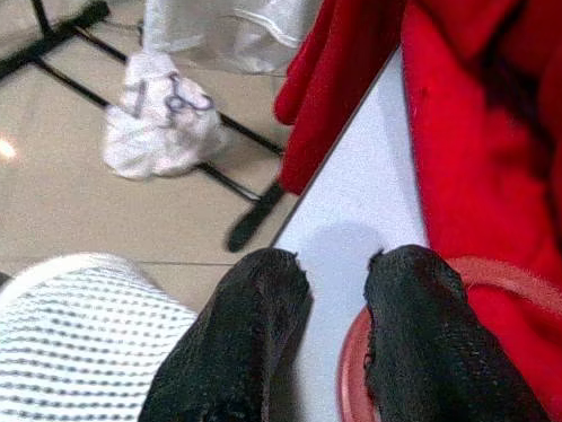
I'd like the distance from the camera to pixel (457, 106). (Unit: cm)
12.8 centimetres.
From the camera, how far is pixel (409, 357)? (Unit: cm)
6.6 centimetres.
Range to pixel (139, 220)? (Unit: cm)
92.6 centimetres.
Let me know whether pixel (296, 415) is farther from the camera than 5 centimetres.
Yep.
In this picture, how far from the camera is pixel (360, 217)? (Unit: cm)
12.0 centimetres.
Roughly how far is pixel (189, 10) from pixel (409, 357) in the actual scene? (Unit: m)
0.680 metres.
